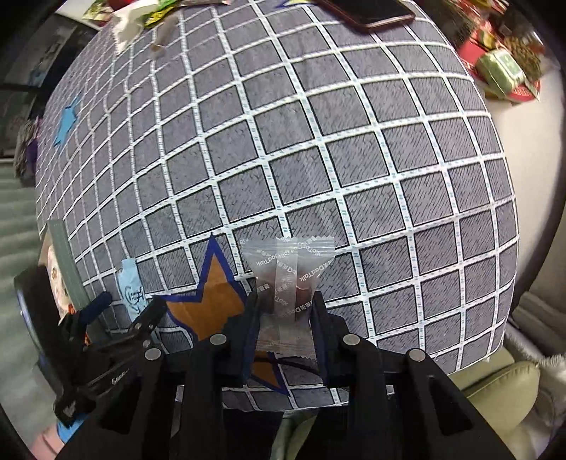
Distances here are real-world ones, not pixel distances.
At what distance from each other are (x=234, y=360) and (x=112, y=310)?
9.56 inches

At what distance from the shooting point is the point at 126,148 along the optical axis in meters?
0.168

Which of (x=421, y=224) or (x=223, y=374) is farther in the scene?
(x=421, y=224)

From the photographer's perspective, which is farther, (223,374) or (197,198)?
(197,198)

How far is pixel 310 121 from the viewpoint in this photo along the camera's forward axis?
0.143 meters

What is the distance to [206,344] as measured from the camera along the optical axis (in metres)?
0.071

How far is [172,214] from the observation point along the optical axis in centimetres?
17.0

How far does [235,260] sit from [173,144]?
0.115m

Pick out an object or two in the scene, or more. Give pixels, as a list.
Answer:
- blue packet (131, 288)
- phone (371, 12)

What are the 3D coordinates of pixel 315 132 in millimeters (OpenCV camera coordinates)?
(23, -76, 144)

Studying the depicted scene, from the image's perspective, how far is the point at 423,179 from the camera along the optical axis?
133 mm

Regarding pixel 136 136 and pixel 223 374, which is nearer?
pixel 223 374

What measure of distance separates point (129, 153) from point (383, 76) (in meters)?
0.241

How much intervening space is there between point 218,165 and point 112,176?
0.438ft

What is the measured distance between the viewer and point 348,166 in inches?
5.60

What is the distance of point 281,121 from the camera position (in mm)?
148

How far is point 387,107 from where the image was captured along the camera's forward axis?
0.426 feet

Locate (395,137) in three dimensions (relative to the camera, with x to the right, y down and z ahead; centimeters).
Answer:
(8.2, -7.4, 13.3)
